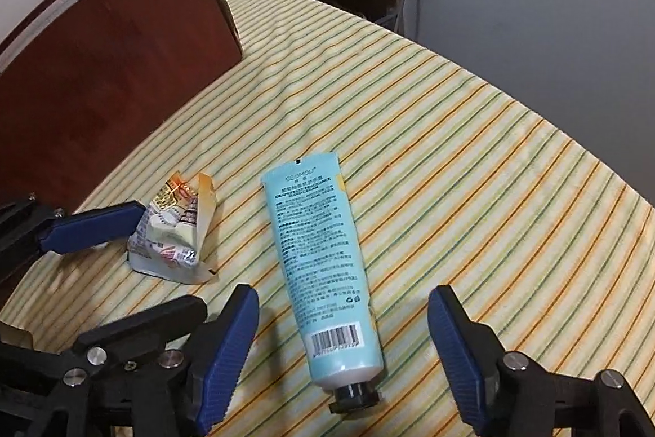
Distance, the blue tube @ (323, 278) to the striped cloth @ (537, 204)? Reply in plain English. About 10.1 cm apart.
Not the length, the width: how wide is the blue tube? Reply in plain English. Close to 3.1 cm.
Estimate the camera's range to the blue tube. Reply in plain English. 12.7 cm or so.
